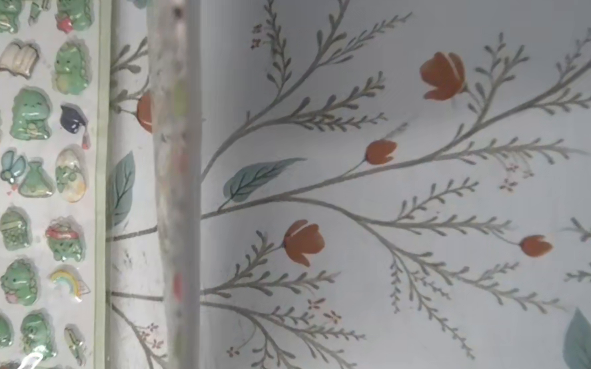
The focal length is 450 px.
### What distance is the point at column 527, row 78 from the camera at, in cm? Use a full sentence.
The z-distance from the camera to the point at column 527, row 78 is 18.1 cm.

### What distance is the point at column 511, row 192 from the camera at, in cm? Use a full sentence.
The z-distance from the camera to the point at column 511, row 192 is 18.1 cm.

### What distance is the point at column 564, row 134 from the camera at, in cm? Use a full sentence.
The z-distance from the camera to the point at column 564, row 134 is 18.2 cm.

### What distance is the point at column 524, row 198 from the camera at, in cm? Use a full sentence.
The z-distance from the camera to the point at column 524, row 198 is 18.2 cm.

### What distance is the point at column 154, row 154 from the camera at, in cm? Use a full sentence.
The z-distance from the camera to the point at column 154, row 154 is 16.8 cm.

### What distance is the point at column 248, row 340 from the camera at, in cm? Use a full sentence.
The z-distance from the camera to the point at column 248, row 340 is 17.4 cm.

